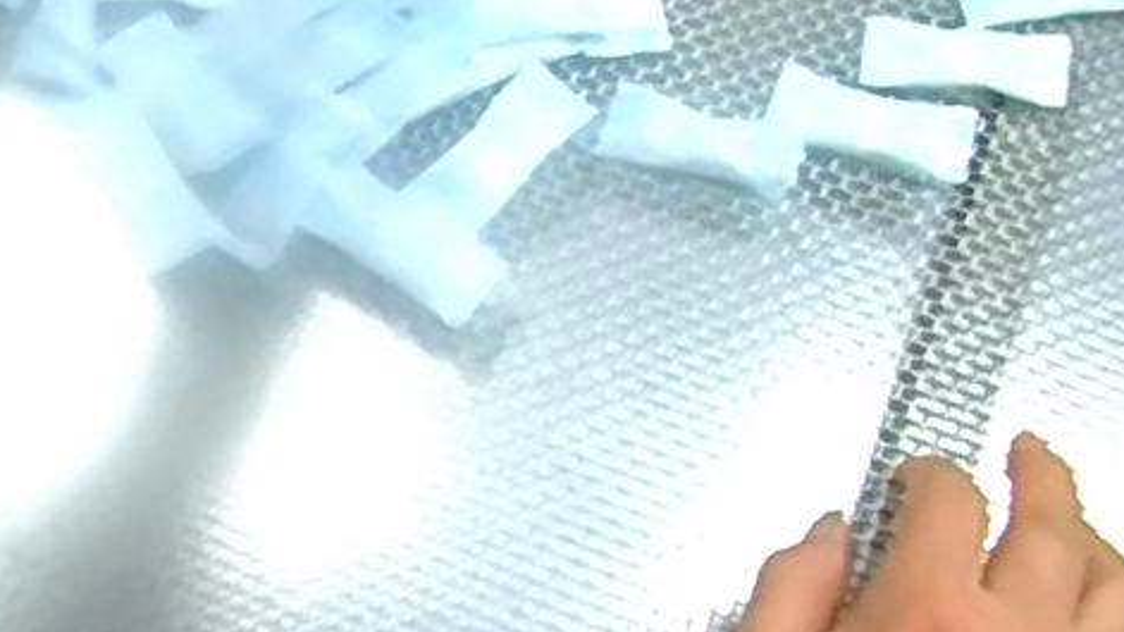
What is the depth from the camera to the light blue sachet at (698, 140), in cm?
48.4
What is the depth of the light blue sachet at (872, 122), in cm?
48.1
